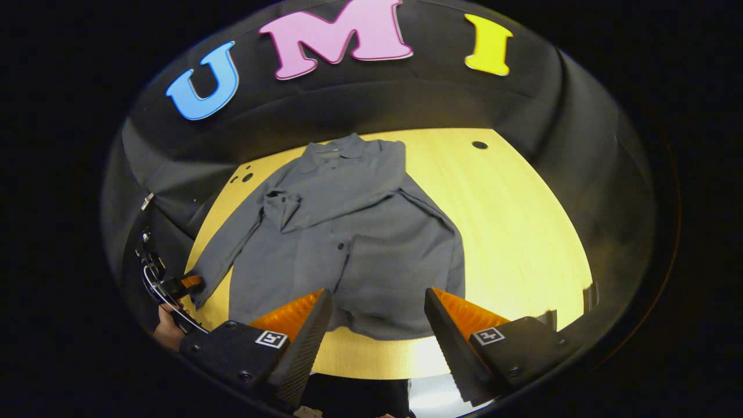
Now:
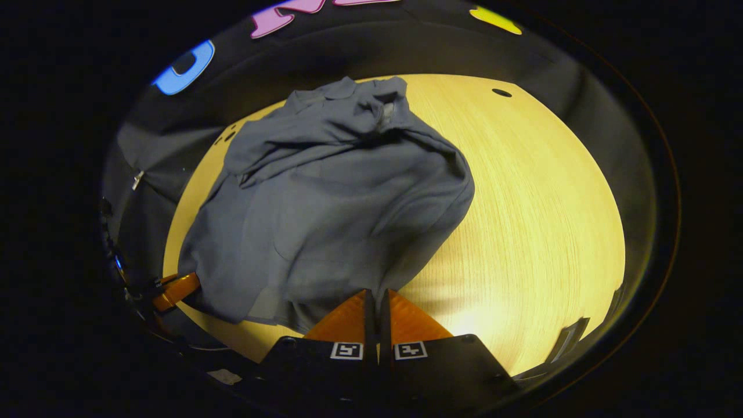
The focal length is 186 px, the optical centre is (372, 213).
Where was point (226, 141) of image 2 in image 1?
[245, 183]
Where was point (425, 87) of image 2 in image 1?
[418, 146]
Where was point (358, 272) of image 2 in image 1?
[390, 286]
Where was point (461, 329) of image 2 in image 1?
hidden
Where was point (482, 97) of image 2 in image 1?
[462, 153]
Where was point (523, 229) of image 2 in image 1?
[486, 254]
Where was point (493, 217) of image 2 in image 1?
[466, 249]
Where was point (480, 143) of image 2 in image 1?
[458, 198]
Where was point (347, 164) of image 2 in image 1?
[371, 217]
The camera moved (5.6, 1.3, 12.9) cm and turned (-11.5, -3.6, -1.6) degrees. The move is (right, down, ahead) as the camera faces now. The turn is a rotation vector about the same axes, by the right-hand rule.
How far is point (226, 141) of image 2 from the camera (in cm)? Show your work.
Match in image 1: (245, 183)
Lens distortion: too large to triangulate
Depth by eye ≈ 45.0 cm
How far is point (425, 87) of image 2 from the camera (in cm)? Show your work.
Match in image 1: (418, 146)
Lens distortion: too large to triangulate
Depth by eye ≈ 34.2 cm
